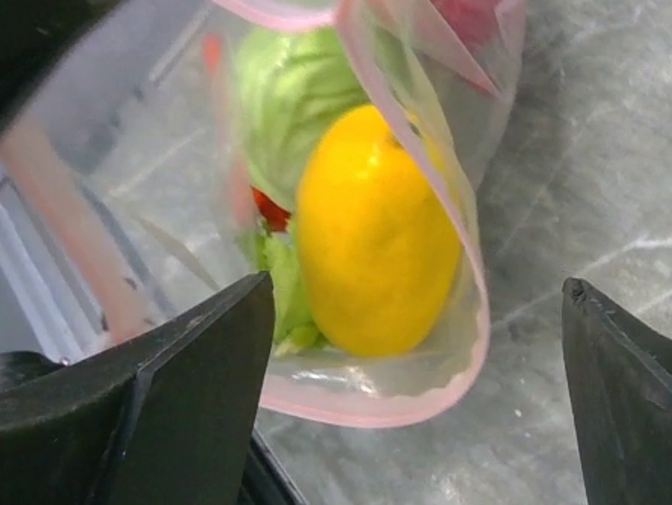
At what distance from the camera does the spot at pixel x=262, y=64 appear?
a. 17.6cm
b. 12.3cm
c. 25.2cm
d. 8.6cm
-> c.
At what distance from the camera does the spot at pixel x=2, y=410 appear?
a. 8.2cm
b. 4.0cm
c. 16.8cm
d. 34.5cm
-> a.
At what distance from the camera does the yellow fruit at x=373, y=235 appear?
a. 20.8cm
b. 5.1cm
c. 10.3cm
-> a.
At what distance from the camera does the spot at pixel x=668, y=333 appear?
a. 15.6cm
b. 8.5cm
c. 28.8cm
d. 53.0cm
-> c.
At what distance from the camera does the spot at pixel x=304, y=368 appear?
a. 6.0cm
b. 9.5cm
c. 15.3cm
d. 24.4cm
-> d.
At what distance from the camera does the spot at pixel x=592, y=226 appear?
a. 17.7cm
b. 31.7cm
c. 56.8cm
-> b.
